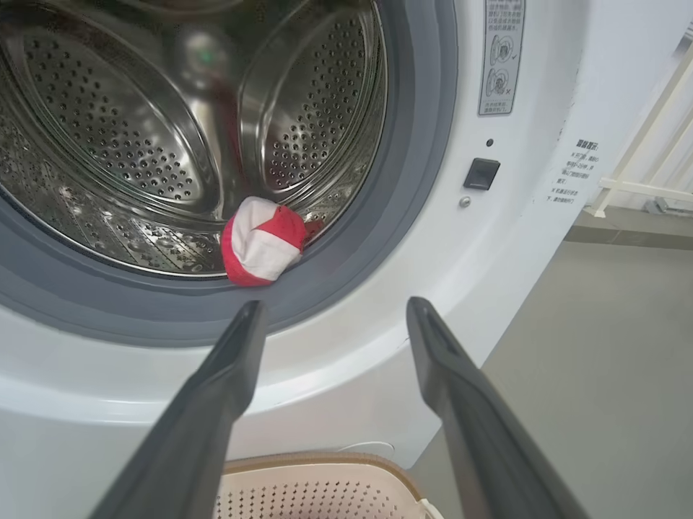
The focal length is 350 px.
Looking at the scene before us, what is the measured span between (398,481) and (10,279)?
41.1cm

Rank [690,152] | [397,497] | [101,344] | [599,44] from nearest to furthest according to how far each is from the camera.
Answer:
1. [599,44]
2. [101,344]
3. [397,497]
4. [690,152]

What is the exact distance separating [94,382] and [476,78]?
14.32 inches

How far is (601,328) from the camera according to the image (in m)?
1.011

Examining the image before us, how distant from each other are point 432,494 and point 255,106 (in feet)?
2.091

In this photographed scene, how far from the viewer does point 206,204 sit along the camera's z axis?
591 millimetres

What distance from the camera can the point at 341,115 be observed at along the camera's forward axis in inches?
21.27

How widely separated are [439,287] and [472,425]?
253mm

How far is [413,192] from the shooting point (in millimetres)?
253

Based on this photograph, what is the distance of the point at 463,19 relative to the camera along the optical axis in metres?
0.201

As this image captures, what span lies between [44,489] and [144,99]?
49.2cm

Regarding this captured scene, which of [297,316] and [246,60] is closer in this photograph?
[297,316]

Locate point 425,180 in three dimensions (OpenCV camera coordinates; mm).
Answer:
(55, -55, 250)

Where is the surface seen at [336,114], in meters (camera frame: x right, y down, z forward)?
(-0.016, -0.218, 0.539)

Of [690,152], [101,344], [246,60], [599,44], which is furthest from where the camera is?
[690,152]

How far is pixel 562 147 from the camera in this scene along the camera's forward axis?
244 mm

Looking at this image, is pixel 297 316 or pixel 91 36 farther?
pixel 91 36

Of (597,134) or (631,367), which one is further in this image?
(631,367)

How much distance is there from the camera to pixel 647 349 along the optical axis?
3.166 ft

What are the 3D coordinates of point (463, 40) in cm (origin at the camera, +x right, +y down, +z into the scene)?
(6.8, -12.7, 20.7)

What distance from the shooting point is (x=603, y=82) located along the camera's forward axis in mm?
224

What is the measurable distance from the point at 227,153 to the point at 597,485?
33.00 inches

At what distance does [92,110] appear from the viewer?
0.492 meters
